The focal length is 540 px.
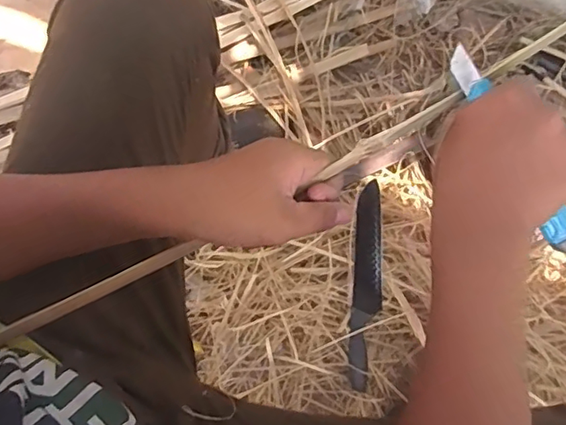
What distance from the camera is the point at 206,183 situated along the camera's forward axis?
0.349 metres

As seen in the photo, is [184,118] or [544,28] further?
[544,28]

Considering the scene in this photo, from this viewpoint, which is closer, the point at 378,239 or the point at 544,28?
the point at 378,239

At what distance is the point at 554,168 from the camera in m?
0.337

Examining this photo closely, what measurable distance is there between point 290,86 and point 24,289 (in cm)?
62.2

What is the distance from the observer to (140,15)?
1.393 feet

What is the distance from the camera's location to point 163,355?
1.519ft

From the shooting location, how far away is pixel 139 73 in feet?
1.409

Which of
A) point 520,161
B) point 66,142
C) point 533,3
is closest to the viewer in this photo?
point 520,161

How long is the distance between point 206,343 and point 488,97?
0.564 m

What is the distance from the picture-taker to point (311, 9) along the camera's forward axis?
3.268 ft

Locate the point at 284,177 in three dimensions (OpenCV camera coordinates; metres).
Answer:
(0.001, -0.023, 0.351)

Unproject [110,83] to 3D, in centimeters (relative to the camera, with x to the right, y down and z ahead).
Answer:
(-13.9, -10.4, 42.8)

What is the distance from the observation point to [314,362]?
79.3 cm

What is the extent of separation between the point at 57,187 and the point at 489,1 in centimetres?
89.9

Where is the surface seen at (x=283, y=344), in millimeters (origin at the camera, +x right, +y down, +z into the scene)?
(0, 196, 800)

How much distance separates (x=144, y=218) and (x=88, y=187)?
0.045 metres

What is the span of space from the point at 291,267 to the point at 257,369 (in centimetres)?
15.6

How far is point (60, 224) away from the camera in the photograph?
368 mm

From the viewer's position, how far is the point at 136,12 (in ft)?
1.390

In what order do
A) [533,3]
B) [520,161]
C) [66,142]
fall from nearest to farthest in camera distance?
[520,161]
[66,142]
[533,3]

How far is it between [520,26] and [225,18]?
537mm

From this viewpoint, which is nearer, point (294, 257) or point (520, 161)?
point (520, 161)
